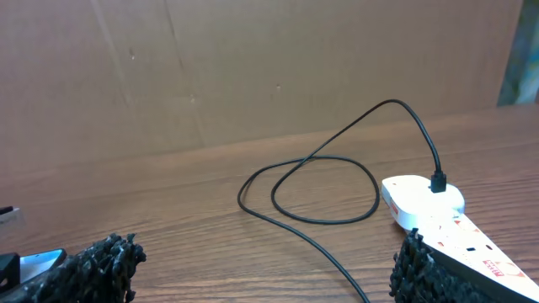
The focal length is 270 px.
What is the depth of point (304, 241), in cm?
33.5
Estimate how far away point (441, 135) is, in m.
0.524
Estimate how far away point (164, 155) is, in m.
0.640
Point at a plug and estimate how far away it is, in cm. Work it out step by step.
Pixel: (439, 178)
Edges: (438, 171), (438, 192)
Size in pixels = 192 - 171 = 21 px
True size ~ 2.3 cm
Distance = focal length * true size / size in pixels = 270 * 2.3 / 21 = 29.6 cm
